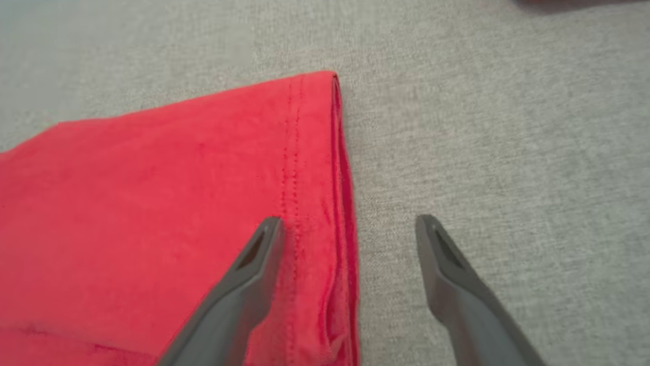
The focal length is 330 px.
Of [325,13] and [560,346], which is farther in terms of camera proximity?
[325,13]

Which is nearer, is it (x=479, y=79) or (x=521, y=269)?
(x=521, y=269)

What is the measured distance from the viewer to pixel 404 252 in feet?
0.37

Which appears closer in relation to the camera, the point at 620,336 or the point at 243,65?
the point at 620,336

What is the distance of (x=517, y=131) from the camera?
0.12 meters

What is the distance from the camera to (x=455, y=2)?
16.7cm

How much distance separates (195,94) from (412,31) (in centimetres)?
11.4

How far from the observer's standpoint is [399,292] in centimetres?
10.7

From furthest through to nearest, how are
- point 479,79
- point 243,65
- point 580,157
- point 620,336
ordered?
point 243,65
point 479,79
point 580,157
point 620,336

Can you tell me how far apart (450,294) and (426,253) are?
0.02 meters

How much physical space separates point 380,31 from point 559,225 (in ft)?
0.40

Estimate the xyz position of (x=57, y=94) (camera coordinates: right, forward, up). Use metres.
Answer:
(-0.167, 0.209, 0.055)

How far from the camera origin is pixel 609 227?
0.10 meters

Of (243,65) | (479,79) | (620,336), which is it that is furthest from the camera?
(243,65)

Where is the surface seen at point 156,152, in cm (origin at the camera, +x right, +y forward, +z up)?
(-7.1, 14.2, 1.3)

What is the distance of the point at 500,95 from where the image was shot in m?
0.13

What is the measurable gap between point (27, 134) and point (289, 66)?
0.16 m

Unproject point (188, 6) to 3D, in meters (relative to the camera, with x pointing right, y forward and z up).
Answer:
(-0.091, 0.226, 0.118)

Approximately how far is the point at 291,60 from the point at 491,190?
114 millimetres

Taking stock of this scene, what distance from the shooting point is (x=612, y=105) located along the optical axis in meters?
0.12

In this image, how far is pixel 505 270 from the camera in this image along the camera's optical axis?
10.3 cm

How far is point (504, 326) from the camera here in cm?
6.4

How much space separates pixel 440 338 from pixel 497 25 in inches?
5.56
